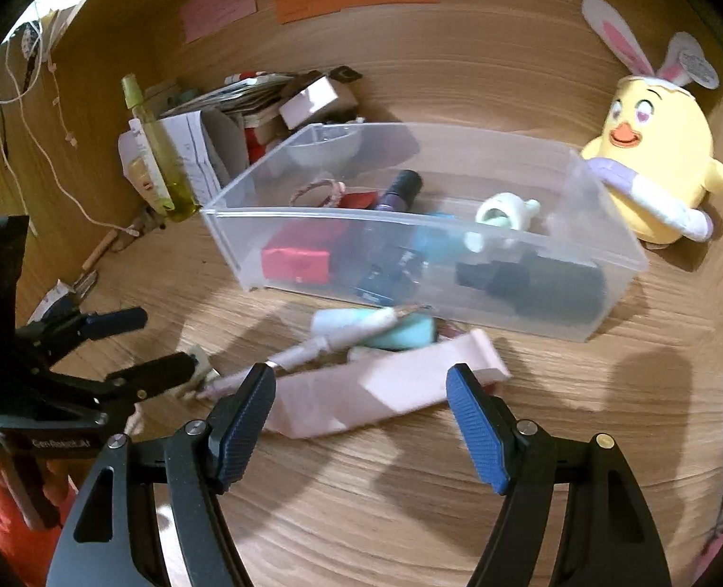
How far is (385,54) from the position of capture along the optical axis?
27.0 cm

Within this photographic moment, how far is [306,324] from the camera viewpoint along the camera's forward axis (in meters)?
0.192

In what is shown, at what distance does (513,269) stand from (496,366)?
0.157 feet

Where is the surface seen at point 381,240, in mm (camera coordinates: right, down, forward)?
(10, -26, 143)

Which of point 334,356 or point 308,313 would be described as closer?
point 334,356

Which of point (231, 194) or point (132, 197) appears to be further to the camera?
point (132, 197)

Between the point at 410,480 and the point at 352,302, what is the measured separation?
0.118 meters

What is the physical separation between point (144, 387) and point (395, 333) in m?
0.139

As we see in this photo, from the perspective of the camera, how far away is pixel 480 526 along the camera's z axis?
96 millimetres

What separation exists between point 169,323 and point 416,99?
1.208ft

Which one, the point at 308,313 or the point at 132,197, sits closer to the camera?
the point at 308,313

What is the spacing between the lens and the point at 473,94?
27.5 cm

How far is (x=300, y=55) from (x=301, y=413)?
41.4 centimetres

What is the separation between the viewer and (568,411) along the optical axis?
4.88 inches

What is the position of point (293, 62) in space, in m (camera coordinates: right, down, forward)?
(-0.092, -0.317, 0.302)

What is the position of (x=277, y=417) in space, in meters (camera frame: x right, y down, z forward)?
(-0.042, 0.062, 0.133)

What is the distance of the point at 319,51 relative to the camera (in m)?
0.284

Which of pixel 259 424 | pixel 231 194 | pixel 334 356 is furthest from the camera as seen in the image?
pixel 231 194

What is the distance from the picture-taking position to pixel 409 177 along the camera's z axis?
0.812ft

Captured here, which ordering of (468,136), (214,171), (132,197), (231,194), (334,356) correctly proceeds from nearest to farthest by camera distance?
(334,356), (231,194), (468,136), (214,171), (132,197)

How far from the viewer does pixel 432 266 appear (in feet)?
0.481

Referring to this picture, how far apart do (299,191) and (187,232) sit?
16.4 cm

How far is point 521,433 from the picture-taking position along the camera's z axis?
0.068 m
